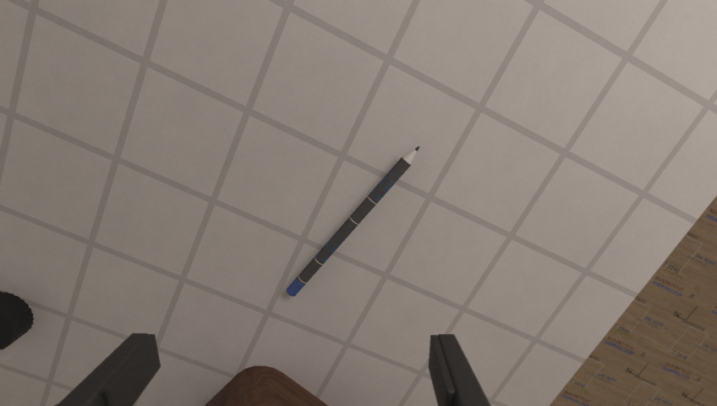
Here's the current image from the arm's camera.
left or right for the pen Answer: Right.
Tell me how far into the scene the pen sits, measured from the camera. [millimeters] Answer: 218 mm.
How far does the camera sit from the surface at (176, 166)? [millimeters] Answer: 213 mm.
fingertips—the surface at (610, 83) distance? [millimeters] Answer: 214 mm.
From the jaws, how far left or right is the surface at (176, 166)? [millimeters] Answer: Left: 86 mm.
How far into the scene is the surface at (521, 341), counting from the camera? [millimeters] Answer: 254 mm.
